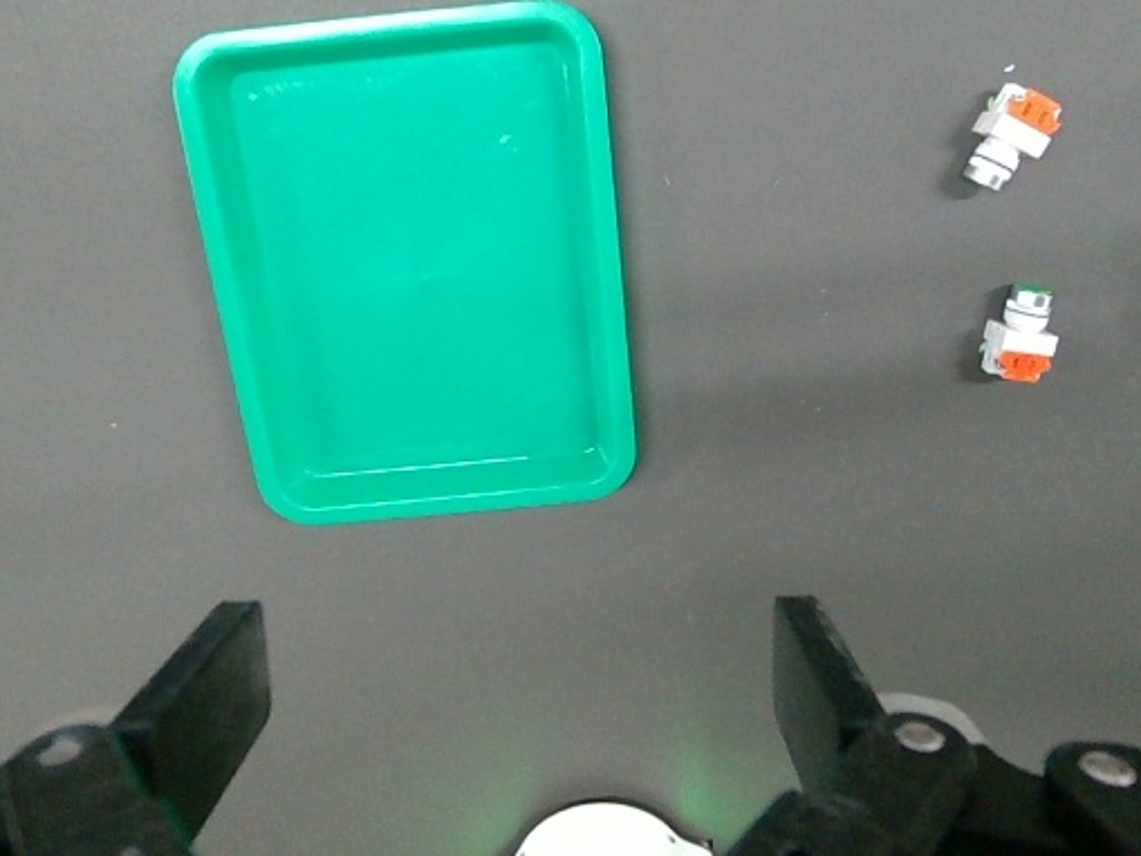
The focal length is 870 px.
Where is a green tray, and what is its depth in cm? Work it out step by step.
Position in the image: (404, 196)
Endpoints: (382, 16), (434, 515)
Size in pixels = sqrt((434 - 382)^2 + (515 - 16)^2) = 502 px
Physical size: about 33.4 cm
Distance = focal length * physical size / size in pixels = 870 * 33.4 / 502 = 57.9 cm
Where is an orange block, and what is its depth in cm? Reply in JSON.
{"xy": [1036, 110], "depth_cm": 54.0}
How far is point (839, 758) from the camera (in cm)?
11.2
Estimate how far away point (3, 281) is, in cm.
59.1
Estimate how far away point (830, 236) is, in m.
0.59
